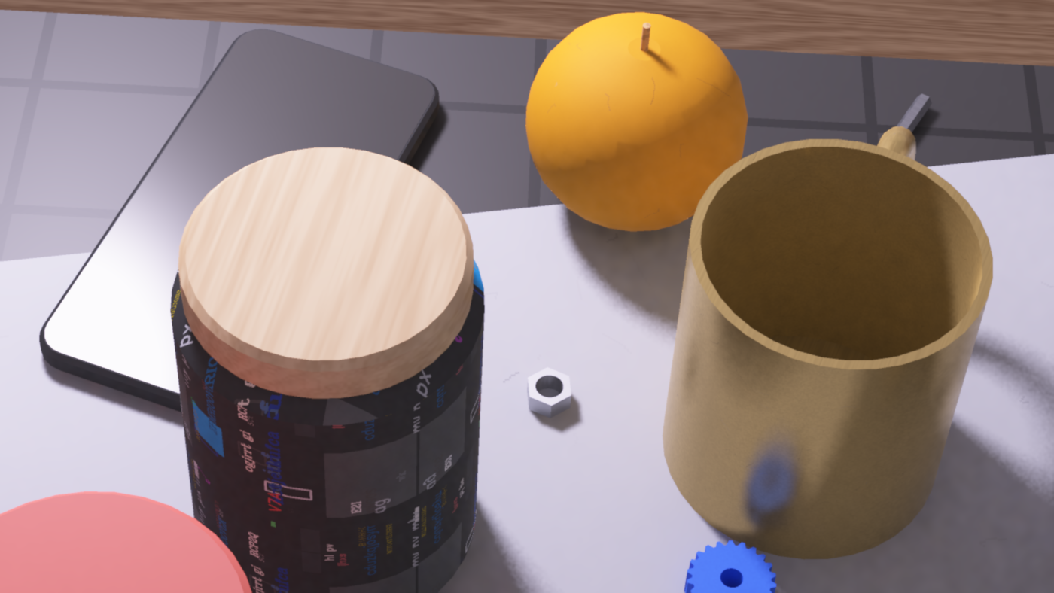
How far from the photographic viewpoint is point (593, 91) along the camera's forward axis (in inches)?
29.78

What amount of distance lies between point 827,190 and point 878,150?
0.074 ft

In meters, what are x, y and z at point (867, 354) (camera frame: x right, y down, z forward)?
(0.107, 0.018, 0.765)

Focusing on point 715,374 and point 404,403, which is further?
point 715,374

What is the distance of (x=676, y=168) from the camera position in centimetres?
75.8

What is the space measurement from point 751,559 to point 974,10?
1480 millimetres

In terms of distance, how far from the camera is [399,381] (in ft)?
2.025

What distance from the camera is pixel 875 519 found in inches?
28.03

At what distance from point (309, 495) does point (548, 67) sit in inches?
7.63

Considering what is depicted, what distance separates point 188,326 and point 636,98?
0.186 meters

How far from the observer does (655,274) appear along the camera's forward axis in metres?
0.789

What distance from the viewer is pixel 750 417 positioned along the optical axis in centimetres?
67.9

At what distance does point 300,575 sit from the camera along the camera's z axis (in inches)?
26.41

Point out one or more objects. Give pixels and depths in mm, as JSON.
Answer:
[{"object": "nut", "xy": [551, 382], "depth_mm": 755}]

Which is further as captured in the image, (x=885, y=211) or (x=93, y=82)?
(x=93, y=82)

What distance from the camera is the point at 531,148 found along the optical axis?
781 millimetres

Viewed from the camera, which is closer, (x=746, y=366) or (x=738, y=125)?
(x=746, y=366)

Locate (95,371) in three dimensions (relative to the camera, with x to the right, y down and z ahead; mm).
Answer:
(-132, 23, 746)
